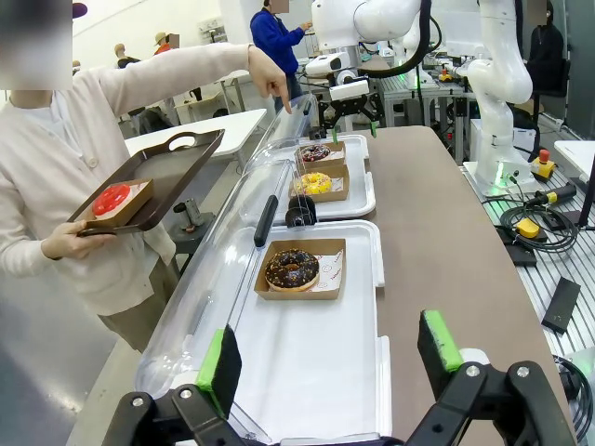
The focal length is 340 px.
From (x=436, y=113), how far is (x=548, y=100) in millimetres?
1996

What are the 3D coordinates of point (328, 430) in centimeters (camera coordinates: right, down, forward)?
(3.8, 24.2, 35.3)

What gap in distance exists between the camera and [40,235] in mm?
558

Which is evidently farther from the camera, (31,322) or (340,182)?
(31,322)

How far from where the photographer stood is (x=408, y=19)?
574 millimetres

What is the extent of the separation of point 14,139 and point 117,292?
441 mm

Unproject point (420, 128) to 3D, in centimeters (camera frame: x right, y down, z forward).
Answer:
(42.0, -33.7, 106.2)

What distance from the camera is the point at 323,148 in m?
0.953

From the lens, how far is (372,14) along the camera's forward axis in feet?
1.882

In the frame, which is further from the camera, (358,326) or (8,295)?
(8,295)

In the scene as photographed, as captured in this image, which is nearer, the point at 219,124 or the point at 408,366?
the point at 408,366

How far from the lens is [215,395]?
109 mm

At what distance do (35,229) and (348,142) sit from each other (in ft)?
2.901

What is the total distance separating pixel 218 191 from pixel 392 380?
2397mm

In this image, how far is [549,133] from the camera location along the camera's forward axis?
2895 millimetres

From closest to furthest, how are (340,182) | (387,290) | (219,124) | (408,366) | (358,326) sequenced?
(408,366) → (358,326) → (387,290) → (340,182) → (219,124)

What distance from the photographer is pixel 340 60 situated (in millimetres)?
621

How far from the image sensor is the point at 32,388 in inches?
53.34

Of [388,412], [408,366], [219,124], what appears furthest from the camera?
[219,124]

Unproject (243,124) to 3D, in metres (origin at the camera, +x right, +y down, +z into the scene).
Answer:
(-0.252, -0.486, 1.514)

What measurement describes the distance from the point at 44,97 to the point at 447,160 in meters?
0.982

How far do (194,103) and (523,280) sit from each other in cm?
382.8

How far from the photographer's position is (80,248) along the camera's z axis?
48.1 centimetres
